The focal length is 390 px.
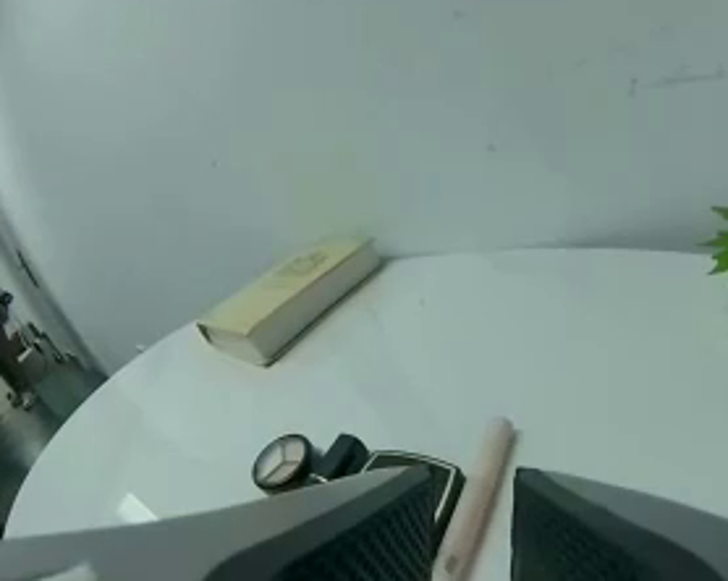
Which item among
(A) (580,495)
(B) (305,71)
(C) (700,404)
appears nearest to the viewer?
(A) (580,495)

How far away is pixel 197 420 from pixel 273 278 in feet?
0.708

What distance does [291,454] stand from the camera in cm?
28.4

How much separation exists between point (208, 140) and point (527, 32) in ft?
1.835

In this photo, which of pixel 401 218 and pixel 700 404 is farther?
pixel 401 218

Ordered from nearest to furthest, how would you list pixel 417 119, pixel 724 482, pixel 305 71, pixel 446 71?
pixel 724 482
pixel 446 71
pixel 417 119
pixel 305 71

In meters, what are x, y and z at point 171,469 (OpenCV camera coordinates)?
(-0.186, 0.164, 0.357)

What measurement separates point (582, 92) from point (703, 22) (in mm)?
131

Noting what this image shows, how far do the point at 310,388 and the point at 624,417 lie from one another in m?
0.275

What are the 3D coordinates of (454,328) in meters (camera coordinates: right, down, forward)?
(0.084, 0.036, 0.365)

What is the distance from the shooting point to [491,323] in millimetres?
346

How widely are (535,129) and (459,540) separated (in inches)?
14.67

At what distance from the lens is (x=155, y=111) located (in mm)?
734

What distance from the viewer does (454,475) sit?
0.209m

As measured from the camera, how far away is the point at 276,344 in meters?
0.464

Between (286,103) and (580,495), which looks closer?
(580,495)

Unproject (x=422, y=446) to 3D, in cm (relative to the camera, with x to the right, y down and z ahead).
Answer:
(3.7, 10.7, 26.1)

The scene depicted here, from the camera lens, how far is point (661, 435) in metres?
0.176

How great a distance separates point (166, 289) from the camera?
3.791 ft

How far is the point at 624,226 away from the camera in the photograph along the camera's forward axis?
0.355 meters

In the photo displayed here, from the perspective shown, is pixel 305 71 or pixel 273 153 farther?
pixel 273 153

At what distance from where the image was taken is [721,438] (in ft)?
0.498

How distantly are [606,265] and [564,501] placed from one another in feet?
1.103
